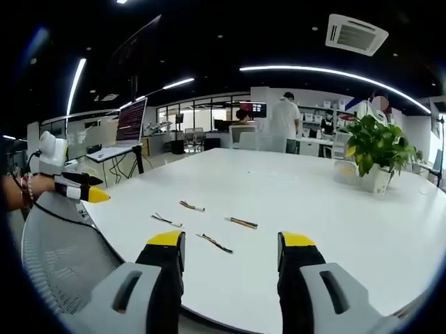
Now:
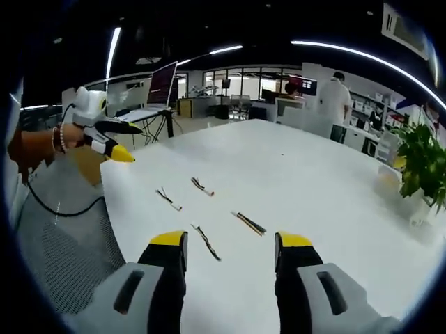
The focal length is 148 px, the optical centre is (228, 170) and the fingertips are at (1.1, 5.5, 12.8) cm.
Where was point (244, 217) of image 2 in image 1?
[237, 219]
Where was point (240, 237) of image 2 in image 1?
[240, 234]
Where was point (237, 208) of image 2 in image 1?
[228, 214]
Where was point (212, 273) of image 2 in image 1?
[222, 265]
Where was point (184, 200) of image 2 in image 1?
[181, 218]
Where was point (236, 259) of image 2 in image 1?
[243, 250]
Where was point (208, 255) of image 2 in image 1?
[218, 251]
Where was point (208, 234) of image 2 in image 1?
[213, 237]
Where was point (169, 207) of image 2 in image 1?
[170, 226]
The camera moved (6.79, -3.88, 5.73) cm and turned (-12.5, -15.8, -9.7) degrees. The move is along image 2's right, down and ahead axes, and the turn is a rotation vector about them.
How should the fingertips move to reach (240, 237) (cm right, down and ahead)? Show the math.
In image 1: (240, 234)
Lens distortion: small
Without the rotation = (240, 234) rotated by (12.5, 15.8, 9.7) degrees = (272, 205)
Disparity in x = 272 − 240 = 32 px
Pixels from centre = 272 − 228 = 44 px
Depth = (focal length × move right − pixels from centre × move ahead) / disparity = (148 × 6.79 − 44 × 5.73) / 32 = (1004.92 − 252.12) / 32 = 752.8 / 32 = 23.5 cm
Right of the camera ≈ 2.1 cm
Down from the camera ≈ 11.6 cm
Offset = (right, down, depth) − fingertips = (2.1, 11.6, 23.5) − (1.1, 5.5, 12.8) = (1.0, 6.1, 10.7) cm
Between the fingers? no
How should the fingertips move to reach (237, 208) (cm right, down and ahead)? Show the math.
In image 1: (228, 214)
Lens distortion: small
Without the rotation = (228, 214) rotated by (12.5, 15.8, 9.7) degrees = (264, 184)
Disparity in x = 264 − 237 = 27 px
Pixels from centre = 264 − 228 = 36 px
Depth = (focal length × move right − pixels from centre × move ahead) / disparity = (148 × 6.79 − 36 × 5.73) / 27 = (1004.92 − 206.28) / 27 = 798.64 / 27 = 29.6 cm
Right of the camera ≈ 1.9 cm
Down from the camera ≈ 7.9 cm
Offset = (right, down, depth) − fingertips = (1.9, 7.9, 29.6) − (1.1, 5.5, 12.8) = (0.8, 2.4, 16.8) cm
Between the fingers? no
